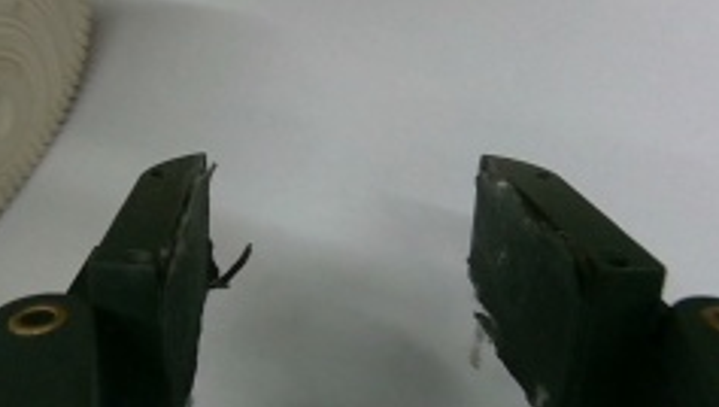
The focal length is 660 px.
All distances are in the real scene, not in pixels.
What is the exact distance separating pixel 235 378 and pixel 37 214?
0.057m

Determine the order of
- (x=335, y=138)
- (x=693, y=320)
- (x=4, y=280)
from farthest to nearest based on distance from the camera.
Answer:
(x=335, y=138) → (x=4, y=280) → (x=693, y=320)

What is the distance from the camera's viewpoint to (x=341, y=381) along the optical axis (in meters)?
0.121

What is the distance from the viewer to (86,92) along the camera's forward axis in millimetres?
154

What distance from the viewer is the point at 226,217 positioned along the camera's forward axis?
0.137 metres

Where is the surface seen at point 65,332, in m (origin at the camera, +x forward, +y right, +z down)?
(0.063, -0.029, 0.013)

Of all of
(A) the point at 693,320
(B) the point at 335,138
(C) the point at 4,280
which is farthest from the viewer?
(B) the point at 335,138

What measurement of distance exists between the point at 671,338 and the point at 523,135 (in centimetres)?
8.6

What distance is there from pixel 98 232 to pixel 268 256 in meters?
0.037

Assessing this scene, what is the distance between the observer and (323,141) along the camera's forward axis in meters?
0.149

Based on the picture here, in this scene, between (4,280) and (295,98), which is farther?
(295,98)

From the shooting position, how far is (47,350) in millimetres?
60

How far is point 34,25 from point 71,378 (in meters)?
0.095

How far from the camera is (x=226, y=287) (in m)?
0.129

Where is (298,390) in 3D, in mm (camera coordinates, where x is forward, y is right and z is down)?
(120, -11, 33)

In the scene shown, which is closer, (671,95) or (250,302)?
(250,302)

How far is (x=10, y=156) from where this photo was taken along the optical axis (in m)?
0.133

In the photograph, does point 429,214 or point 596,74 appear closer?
point 429,214

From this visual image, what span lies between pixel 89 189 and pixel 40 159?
0.051ft

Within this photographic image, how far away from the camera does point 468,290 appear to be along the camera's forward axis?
0.131m

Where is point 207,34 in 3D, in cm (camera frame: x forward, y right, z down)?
(16.6, -3.9, -4.4)

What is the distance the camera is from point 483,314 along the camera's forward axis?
0.413ft
